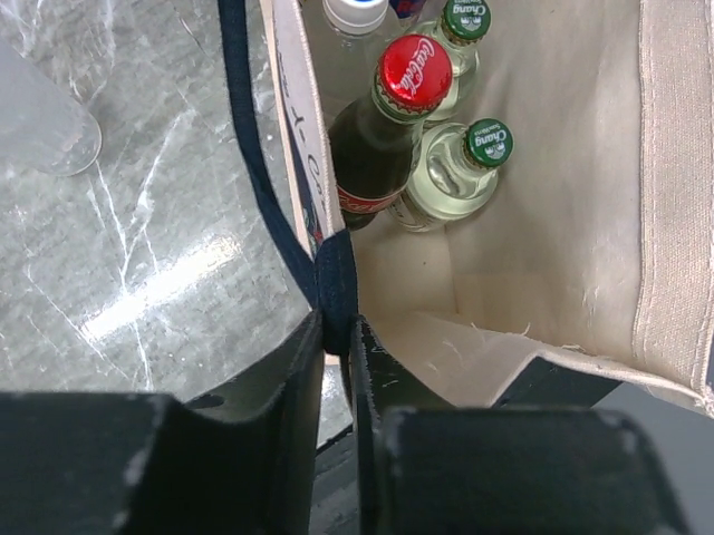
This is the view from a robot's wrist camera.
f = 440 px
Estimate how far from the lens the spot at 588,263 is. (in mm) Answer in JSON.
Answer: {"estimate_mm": 216}
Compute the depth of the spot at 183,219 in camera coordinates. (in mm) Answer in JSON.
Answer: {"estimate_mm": 378}
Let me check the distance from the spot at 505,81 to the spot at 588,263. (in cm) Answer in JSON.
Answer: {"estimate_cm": 15.2}
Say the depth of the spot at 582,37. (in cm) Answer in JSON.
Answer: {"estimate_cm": 22.3}
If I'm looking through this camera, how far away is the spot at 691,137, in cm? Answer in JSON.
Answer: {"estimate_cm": 16.8}
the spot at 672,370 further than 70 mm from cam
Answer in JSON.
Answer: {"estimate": true}
